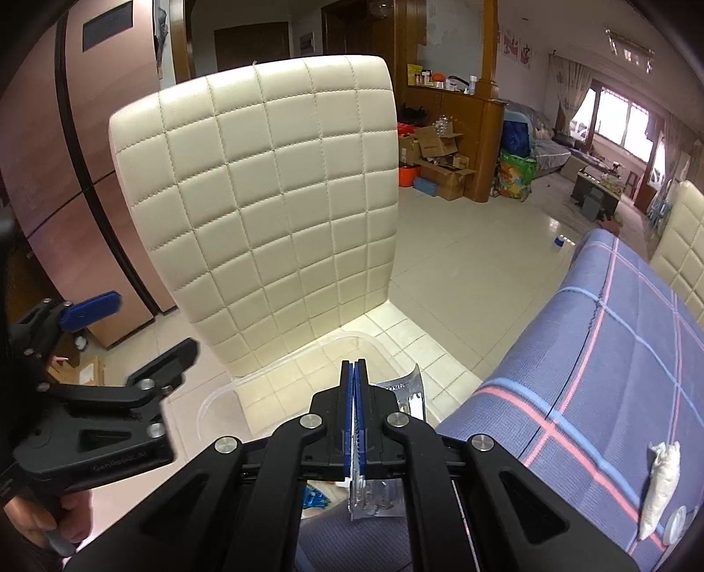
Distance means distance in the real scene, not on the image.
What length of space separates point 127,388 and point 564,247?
2.292 metres

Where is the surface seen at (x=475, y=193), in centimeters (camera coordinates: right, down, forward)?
(100.3, -85.2, 190.3)

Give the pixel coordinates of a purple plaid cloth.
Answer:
(616,352)

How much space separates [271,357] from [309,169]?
13.96 inches

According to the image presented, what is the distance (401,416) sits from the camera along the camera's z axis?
0.080m

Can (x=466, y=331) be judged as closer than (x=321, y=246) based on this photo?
No

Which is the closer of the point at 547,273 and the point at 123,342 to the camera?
the point at 123,342

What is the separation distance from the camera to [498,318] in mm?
1151

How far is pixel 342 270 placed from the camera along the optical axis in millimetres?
470

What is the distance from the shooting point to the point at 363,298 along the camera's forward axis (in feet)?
1.834

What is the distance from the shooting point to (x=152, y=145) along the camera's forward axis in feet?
0.646

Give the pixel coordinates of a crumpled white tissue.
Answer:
[660,484]

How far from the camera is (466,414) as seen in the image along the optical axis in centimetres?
15.6

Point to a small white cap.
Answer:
(676, 526)

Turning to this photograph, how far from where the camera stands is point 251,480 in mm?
61

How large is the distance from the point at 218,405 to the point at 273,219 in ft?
2.748

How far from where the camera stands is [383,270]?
1.732 ft

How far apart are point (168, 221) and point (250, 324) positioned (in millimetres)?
217

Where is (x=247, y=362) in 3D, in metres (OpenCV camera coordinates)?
(-0.194, 0.118, 0.471)

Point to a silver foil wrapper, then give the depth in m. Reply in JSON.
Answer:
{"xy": [412, 394], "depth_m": 0.135}

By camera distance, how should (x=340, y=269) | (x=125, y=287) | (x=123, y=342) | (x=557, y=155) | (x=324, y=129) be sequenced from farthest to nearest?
(x=557, y=155), (x=123, y=342), (x=125, y=287), (x=340, y=269), (x=324, y=129)
